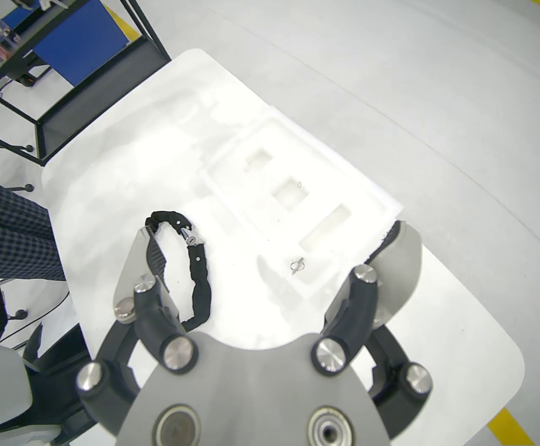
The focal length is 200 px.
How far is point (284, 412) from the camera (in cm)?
4.6
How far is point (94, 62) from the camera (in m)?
1.63
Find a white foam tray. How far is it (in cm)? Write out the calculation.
Position in the image: (302, 203)
Opposite edges: (256, 243), (337, 155)
Span in pixels = sqrt((337 - 256)^2 + (243 - 155)^2) = 120 px
Actual span: about 20.8 cm
Distance = focal length * actual span / span in pixels = 200 * 20.8 / 120 = 34.7 cm
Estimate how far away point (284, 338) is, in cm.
31.1
